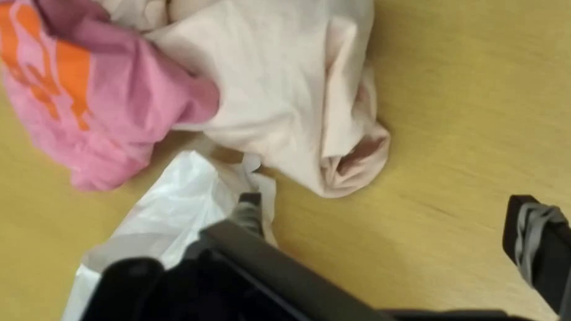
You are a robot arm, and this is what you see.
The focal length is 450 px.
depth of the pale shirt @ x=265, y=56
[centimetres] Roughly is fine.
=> 28 cm
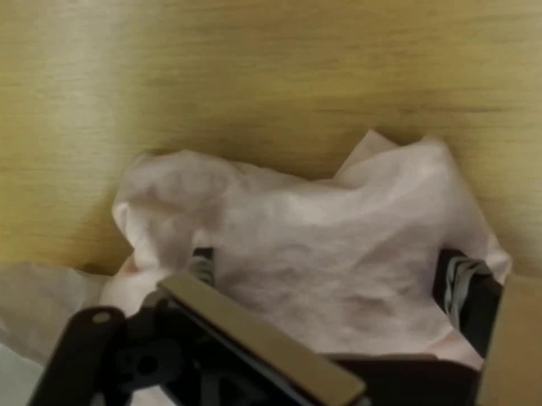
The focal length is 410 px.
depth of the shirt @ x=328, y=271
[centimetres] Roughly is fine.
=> 17 cm
